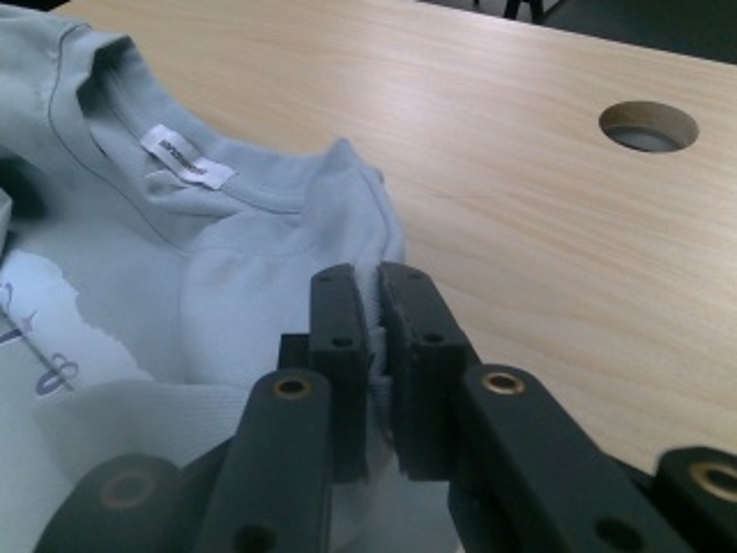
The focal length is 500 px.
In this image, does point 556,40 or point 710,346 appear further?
point 556,40

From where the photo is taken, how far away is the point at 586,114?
1.008 feet

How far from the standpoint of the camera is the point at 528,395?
73 millimetres

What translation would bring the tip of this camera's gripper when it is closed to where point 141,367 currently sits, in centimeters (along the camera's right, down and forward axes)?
(-8.9, 3.0, 7.9)

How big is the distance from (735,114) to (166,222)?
312 mm

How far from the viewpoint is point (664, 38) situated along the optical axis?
2.627 feet

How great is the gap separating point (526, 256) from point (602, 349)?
54 mm

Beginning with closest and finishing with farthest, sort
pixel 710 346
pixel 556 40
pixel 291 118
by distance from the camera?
pixel 710 346, pixel 291 118, pixel 556 40

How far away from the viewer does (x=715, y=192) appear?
0.26 meters

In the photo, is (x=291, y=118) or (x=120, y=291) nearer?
(x=120, y=291)

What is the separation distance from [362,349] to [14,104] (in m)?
0.22

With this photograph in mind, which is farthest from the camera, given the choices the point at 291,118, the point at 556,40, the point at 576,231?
the point at 556,40

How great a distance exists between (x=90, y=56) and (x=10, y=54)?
0.138ft

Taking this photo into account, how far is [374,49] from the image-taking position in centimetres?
37.5

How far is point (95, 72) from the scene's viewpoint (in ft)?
0.71

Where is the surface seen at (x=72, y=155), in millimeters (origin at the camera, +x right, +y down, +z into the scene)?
(-135, -55, 216)

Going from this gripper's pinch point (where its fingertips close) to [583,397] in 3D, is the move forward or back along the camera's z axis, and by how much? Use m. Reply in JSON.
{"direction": "forward", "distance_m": 0.084}

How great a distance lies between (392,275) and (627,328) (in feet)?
0.47

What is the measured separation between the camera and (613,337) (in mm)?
212

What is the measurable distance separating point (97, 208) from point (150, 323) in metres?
0.07

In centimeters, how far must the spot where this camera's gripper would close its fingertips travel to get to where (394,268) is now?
1.3

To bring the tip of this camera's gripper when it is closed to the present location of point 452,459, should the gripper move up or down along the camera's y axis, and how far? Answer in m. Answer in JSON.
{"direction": "down", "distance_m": 0.024}

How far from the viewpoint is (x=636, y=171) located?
0.896ft

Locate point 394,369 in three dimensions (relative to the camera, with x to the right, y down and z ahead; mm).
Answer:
(5, 17, 90)

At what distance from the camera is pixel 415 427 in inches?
3.26

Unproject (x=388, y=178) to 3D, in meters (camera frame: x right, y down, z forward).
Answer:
(0.010, -0.055, 0.282)

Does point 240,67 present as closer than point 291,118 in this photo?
No
